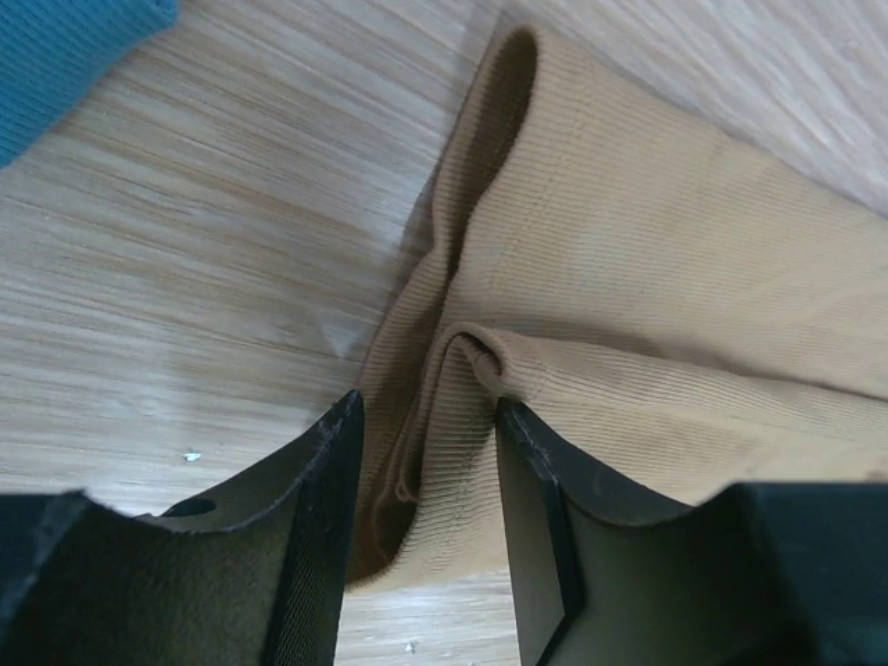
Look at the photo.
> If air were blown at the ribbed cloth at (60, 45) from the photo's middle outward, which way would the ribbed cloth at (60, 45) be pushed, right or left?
left
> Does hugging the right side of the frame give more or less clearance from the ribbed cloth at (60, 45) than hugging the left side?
more
